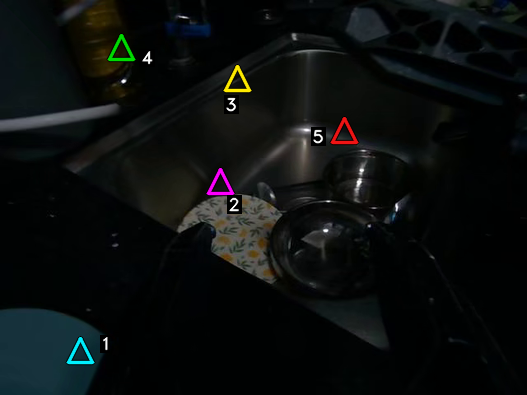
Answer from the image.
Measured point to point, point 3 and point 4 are 17.8 centimetres apart.
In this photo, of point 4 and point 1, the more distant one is point 4.
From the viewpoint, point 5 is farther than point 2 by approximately 8.9 centimetres.
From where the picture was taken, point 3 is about 55.1 centimetres away.
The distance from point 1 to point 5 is 60.2 centimetres.
